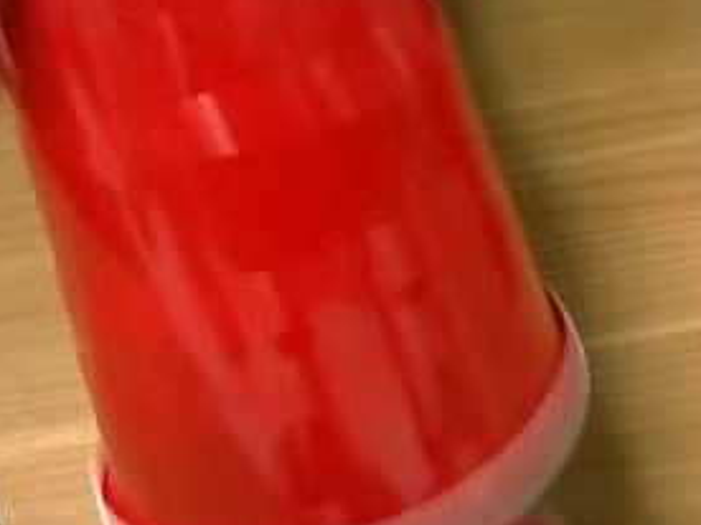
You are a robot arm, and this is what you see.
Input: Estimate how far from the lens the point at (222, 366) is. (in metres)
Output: About 0.163 m from the camera.
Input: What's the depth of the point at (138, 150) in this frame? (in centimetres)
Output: It's roughly 15.3 cm from the lens.
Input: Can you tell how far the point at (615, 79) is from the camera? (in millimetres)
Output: Its depth is about 452 mm.
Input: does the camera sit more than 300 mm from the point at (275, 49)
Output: Nope
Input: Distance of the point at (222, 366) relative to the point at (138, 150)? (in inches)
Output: Just about 1.4 in.
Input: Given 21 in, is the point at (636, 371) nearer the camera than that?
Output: Yep
